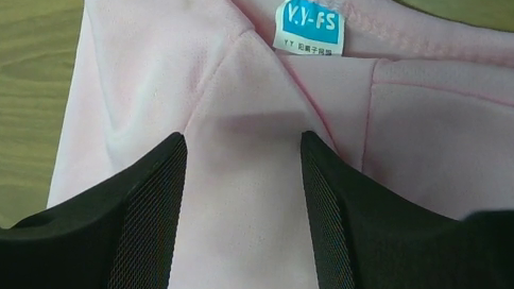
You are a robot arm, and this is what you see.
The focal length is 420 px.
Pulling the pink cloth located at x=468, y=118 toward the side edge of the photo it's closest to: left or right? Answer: Right.
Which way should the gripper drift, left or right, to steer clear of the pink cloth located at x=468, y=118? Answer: Left.
